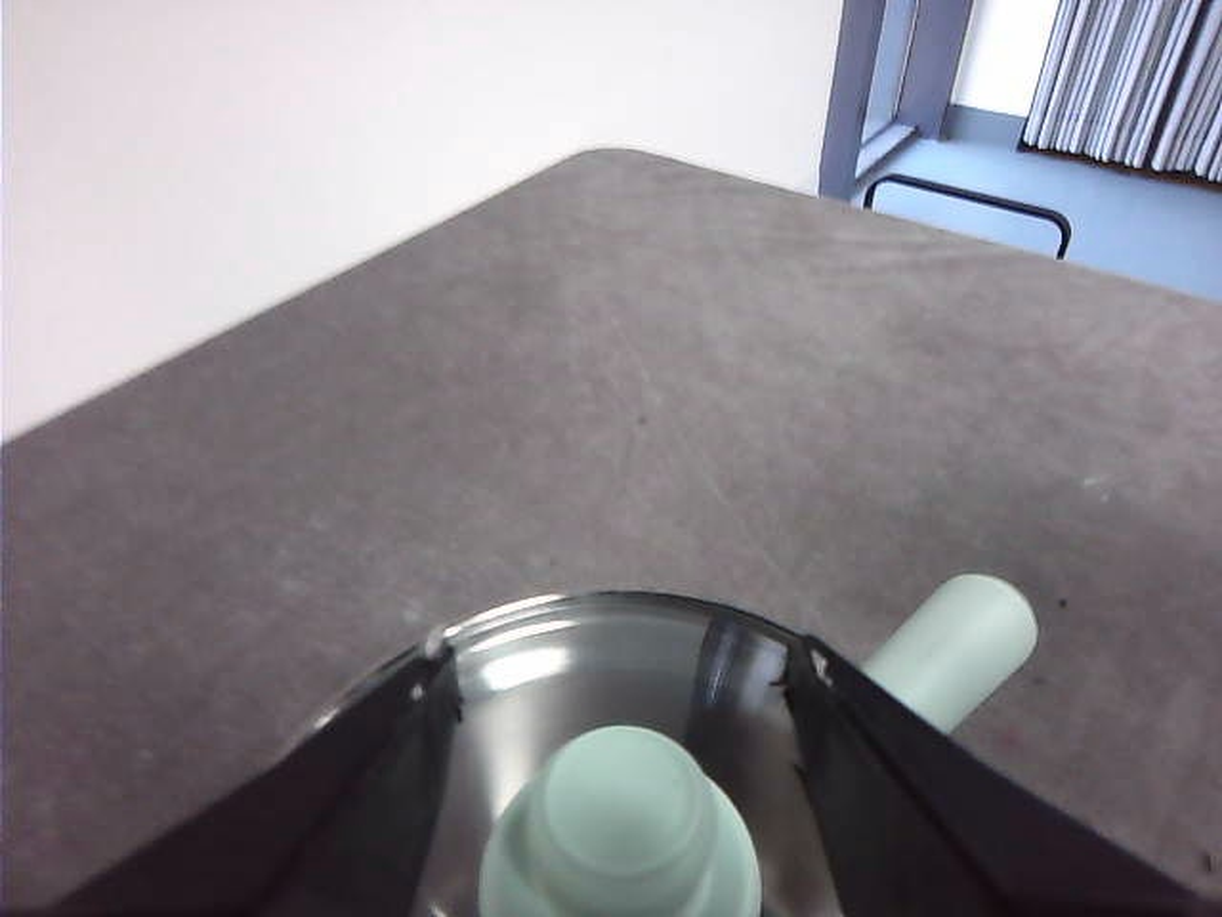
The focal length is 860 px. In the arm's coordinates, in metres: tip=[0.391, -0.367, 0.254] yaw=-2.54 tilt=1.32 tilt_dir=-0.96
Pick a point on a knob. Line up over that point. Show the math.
Knob: pixel (621, 841)
Going straight down, the gripper lands at: (641, 812)
Offset right in the image ≈ -0.003 m
Offset up in the image ≈ -0.005 m
Image right, in the arm's axes = (cos(yaw), sin(yaw)) = (cos(-2.54), sin(-2.54)) = (-0.824, -0.566)
Image up, in the arm's axes = (-sin(yaw), cos(yaw)) = (0.566, -0.824)
Move = offset right × image right + offset up × image up = -0.003 × (-0.824, -0.566) + (-0.005) × (0.566, -0.824) = (0.000, 0.006) m
Target = tip + move = (0.391, -0.367) + (0.000, 0.006) = (0.391, -0.361) m
Length of the move = √(0.000² + 0.006²) = 0.006 m
Lined up before moving (within 0.02 m)? 0.006 < 0.02, so yes
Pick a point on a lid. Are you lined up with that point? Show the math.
Lid: pixel (575, 669)
Going straight down, the gripper lands at: (641, 812)
Offset right in the image ≈ -0.018 m
Offset up in the image ≈ 0.073 m
Image right, in the arm's axes = (cos(yaw), sin(yaw)) = (cos(-2.54), sin(-2.54)) = (-0.824, -0.566)
Image up, in the arm's axes = (-sin(yaw), cos(yaw)) = (0.566, -0.824)
Move = offset right × image right + offset up × image up = -0.018 × (-0.824, -0.566) + 0.073 × (0.566, -0.824) = (0.056, -0.050) m
Target = tip + move = (0.391, -0.367) + (0.056, -0.050) = (0.447, -0.417) m
Length of the move = √(0.056² + (-0.050)²) = 0.075 m
Lined up (within 0.02 m)? 0.075 ≥ 0.02, so no
